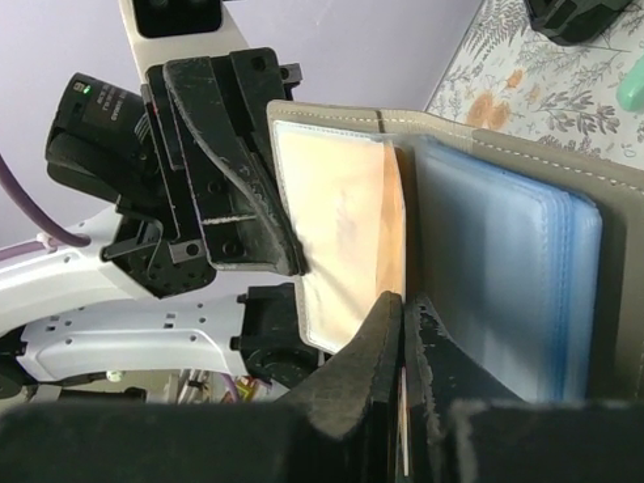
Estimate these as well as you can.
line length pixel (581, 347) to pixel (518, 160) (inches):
1.8
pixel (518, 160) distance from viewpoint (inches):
5.0
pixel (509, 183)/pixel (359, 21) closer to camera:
pixel (509, 183)
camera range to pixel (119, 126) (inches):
13.8
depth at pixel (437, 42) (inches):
29.0
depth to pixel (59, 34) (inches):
26.7
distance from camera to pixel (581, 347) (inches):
4.6
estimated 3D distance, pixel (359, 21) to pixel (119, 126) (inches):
17.8
